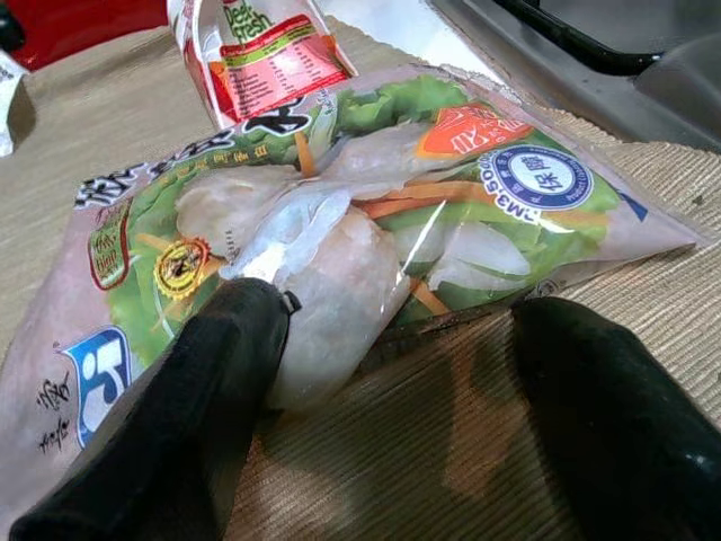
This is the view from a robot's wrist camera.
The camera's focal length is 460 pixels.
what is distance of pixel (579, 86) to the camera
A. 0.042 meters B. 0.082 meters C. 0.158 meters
C
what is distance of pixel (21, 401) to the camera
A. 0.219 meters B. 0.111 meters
B
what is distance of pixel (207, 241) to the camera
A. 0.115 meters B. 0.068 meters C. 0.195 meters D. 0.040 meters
A
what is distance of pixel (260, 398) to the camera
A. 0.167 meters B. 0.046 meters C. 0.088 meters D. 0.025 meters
C
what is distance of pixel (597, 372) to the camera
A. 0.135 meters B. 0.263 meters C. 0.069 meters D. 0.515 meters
C
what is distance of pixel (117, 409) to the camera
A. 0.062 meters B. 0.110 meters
A
